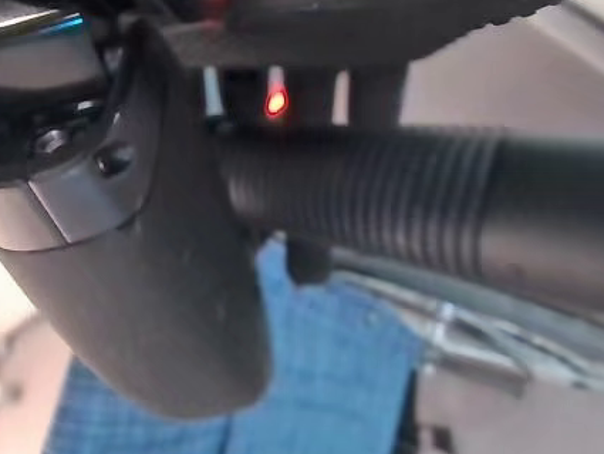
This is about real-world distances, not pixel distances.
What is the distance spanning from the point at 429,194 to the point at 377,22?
25 mm

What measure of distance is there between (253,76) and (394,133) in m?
0.051

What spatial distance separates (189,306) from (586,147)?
59 millimetres

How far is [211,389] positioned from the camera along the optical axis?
7.7 centimetres

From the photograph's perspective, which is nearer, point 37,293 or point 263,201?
point 37,293

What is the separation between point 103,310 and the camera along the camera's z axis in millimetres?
59

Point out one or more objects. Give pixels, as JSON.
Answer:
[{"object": "ribbed grip", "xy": [468, 211]}]

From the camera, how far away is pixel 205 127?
0.063 metres

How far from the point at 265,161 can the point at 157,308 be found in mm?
34

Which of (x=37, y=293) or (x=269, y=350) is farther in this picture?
(x=269, y=350)

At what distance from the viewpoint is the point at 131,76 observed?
50 mm

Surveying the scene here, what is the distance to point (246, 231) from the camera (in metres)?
0.079

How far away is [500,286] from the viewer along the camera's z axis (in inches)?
2.68

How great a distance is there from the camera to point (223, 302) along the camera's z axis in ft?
0.225

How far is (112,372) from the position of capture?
68 millimetres

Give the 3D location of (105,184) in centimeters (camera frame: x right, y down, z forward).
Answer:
(-2.4, -0.5, 4.9)

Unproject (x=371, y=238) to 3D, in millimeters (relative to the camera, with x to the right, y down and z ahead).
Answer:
(11, 2, 72)
